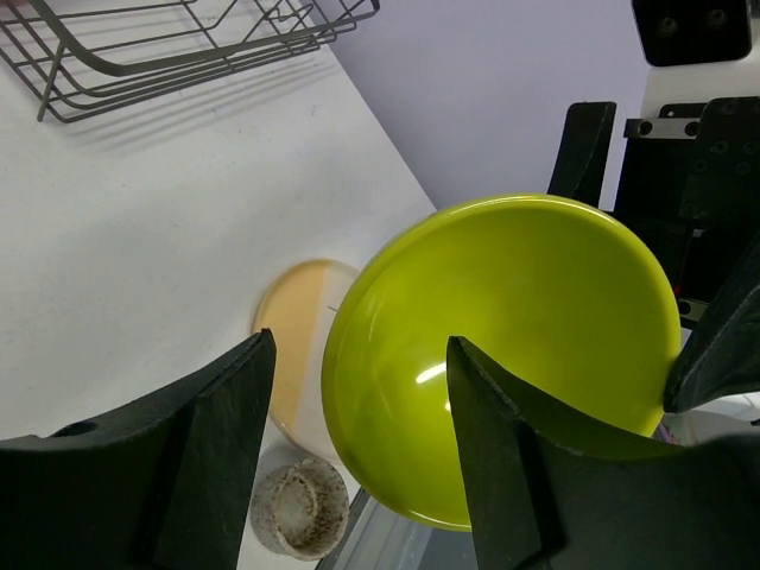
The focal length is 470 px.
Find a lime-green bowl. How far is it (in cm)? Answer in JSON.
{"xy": [537, 278], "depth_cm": 15.9}
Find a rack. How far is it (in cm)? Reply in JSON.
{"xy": [93, 58], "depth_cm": 27.1}
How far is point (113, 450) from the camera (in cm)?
6.2
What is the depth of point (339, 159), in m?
0.588
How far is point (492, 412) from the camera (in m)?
0.092
